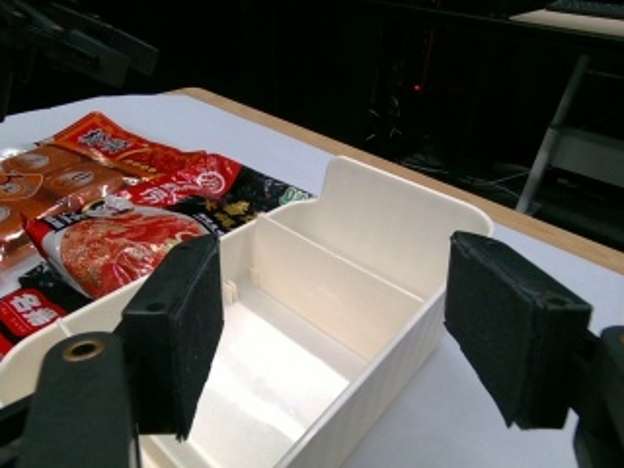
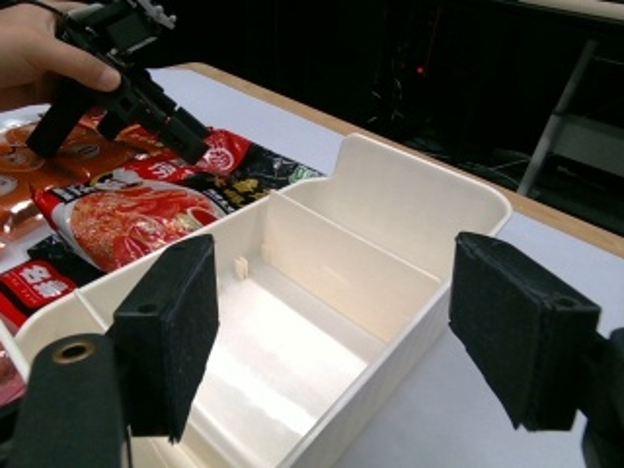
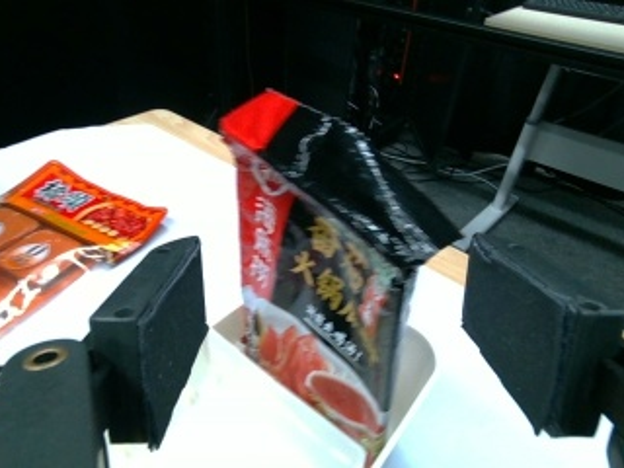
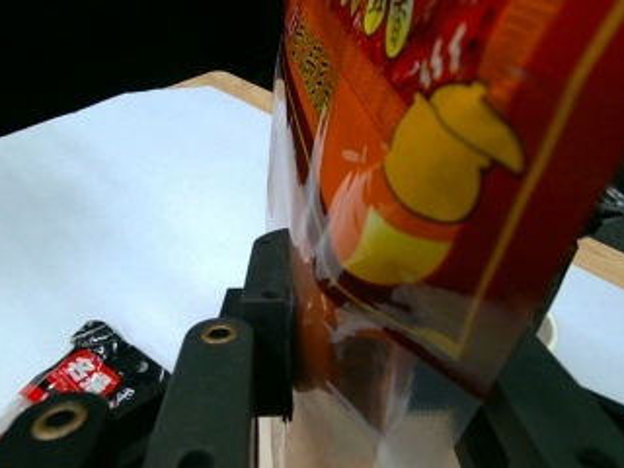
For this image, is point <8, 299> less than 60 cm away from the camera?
yes
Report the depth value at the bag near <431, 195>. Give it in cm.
4.5
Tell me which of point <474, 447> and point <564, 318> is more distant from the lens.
point <564, 318>
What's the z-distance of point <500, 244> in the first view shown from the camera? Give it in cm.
9.3
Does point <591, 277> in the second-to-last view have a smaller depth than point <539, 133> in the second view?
yes
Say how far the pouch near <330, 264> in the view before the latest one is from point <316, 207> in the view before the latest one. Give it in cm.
5.1
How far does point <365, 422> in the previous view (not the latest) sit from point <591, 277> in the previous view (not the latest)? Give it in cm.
153.9
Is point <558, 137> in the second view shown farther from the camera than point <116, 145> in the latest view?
yes
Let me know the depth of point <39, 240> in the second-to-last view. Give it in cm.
39.1
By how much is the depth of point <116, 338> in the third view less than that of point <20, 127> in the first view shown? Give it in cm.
45.8
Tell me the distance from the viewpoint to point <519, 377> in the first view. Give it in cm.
7.3
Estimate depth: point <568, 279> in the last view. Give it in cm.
36.8
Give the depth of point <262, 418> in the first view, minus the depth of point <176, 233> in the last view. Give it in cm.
-17.3
